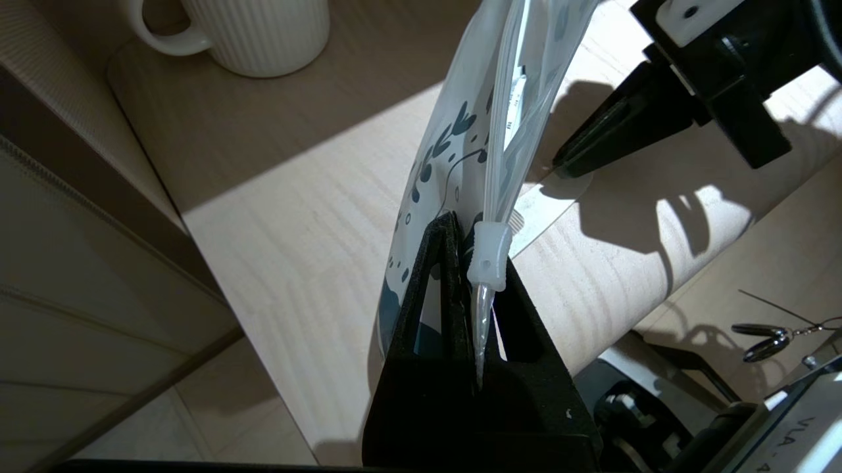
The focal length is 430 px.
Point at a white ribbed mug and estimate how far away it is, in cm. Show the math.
Pixel: (261, 37)
Edge pixels: (141, 38), (327, 38)
Size in the image = 327 - 141 = 186 px
Physical size ≈ 11.4 cm
Depth = focal length * physical size / size in the image = 430 * 11.4 / 186 = 26.4 cm
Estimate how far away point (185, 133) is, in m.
0.277
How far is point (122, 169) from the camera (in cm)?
19.2
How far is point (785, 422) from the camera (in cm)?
33.4
